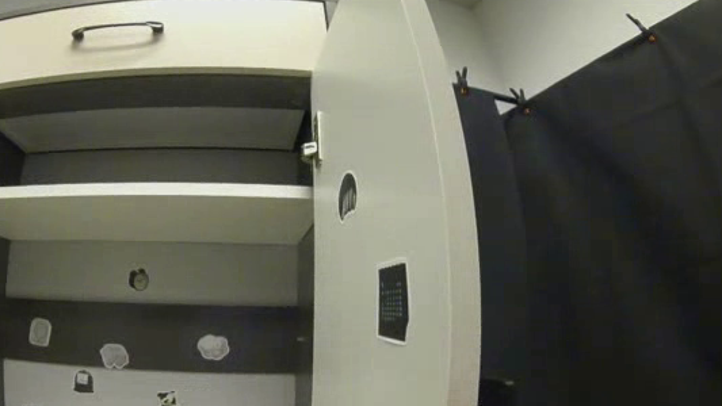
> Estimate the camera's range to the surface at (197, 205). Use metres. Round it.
About 0.47 metres
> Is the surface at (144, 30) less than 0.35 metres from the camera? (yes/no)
No
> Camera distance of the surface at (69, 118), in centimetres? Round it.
About 51 centimetres
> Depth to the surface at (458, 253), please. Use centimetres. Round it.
About 17 centimetres
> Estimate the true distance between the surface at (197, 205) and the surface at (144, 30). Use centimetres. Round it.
About 26 centimetres
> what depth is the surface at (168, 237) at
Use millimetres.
About 618 millimetres
